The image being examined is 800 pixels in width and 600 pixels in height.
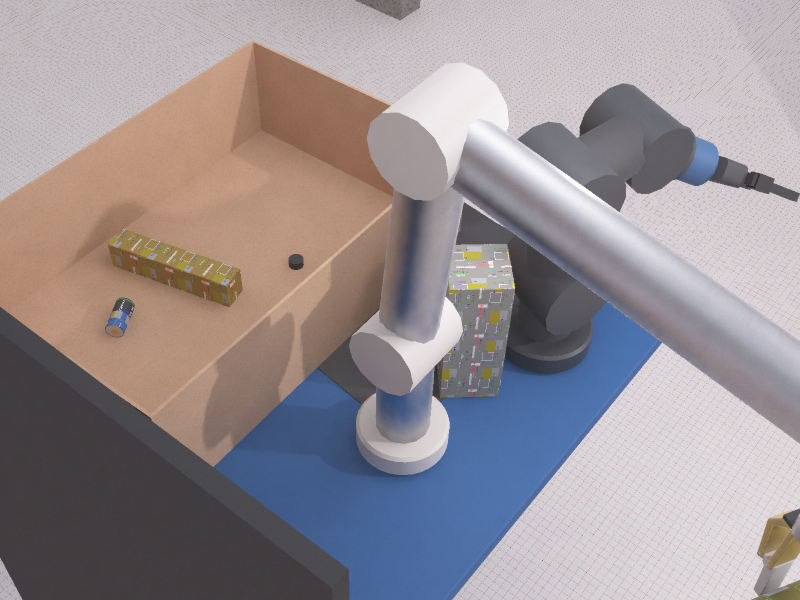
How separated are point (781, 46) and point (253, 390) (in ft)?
8.800

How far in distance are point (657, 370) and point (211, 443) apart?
4.617 feet

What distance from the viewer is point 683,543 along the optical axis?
6.642 feet

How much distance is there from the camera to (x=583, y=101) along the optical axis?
3050 mm

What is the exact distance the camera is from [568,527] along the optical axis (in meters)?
2.043

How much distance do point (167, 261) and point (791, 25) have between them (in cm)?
271.3

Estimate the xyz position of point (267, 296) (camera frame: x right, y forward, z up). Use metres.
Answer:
(-0.185, 1.410, 0.005)

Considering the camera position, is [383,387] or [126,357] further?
[126,357]

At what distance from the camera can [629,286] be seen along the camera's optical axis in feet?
2.685

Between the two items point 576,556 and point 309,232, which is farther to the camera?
point 576,556

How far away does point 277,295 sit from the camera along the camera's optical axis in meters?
1.411

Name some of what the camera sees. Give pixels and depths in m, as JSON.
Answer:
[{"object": "battery", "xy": [119, 317], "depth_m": 1.342}]

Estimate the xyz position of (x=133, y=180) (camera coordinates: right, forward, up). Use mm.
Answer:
(-388, 1466, 174)

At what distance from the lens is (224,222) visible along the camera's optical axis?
4.960 feet

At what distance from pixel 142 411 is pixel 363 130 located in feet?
2.041

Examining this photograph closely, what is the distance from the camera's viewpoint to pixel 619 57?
3.219 metres

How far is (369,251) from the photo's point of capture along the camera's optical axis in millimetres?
1299

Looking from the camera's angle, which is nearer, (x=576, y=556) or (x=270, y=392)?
(x=270, y=392)
